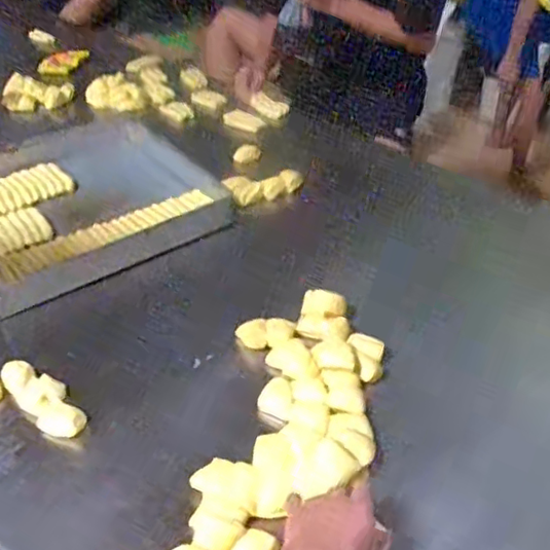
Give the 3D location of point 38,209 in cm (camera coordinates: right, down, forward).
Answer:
(-41.9, -11.6, 110.4)

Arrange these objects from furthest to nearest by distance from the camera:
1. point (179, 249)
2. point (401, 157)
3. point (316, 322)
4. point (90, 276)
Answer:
point (401, 157)
point (179, 249)
point (90, 276)
point (316, 322)

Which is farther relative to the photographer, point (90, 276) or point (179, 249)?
point (179, 249)

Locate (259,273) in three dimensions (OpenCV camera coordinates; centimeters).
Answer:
(-2.8, -0.2, 113.7)

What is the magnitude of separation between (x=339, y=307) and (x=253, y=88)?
74.0 cm

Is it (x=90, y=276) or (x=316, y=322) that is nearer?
(x=316, y=322)

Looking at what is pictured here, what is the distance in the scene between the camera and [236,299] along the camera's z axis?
111.9 cm

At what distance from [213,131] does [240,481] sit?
93.8cm

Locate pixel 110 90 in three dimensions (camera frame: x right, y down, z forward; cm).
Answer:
(-38.7, -43.3, 146.5)

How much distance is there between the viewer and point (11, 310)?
0.852 metres

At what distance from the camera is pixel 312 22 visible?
1.424 meters

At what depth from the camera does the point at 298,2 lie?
1398 mm

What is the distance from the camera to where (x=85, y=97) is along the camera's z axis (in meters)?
1.478

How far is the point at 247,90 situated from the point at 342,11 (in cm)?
29.7

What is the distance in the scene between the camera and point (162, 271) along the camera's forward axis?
1.019 m

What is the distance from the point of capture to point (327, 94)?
1487 mm

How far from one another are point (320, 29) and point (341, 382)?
97.9 cm

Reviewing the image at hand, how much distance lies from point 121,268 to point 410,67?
0.919 metres

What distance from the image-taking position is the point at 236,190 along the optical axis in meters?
1.099

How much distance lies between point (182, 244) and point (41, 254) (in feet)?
0.742

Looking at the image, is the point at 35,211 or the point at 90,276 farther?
the point at 35,211

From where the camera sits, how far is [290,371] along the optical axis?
78.1 centimetres

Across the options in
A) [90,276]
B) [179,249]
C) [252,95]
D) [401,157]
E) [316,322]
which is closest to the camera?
[316,322]
